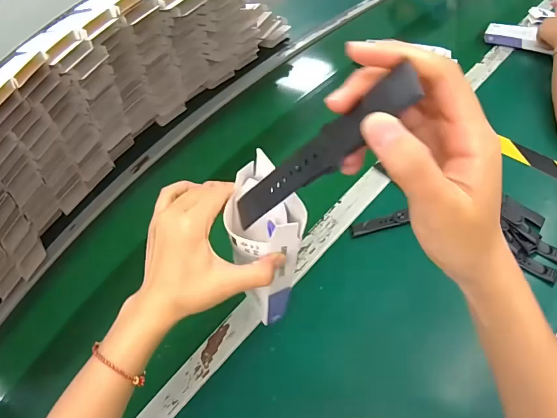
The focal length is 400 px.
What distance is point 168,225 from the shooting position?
0.294m

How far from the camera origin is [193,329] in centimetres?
49.3

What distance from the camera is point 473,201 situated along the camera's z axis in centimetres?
16.7

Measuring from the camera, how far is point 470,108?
161mm

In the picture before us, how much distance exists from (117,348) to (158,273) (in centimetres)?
6.7

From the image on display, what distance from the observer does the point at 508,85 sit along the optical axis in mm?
657

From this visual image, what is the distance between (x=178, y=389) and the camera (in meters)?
0.439

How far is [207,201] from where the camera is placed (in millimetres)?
304

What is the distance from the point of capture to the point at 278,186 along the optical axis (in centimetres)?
23.4

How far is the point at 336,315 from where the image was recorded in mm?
461

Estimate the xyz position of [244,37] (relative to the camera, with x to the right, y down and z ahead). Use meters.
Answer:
(-0.083, -0.394, 0.857)

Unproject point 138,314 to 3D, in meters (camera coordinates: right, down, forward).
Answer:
(-0.109, 0.077, 0.287)

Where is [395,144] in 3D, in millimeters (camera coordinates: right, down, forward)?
(49, -28, 163)
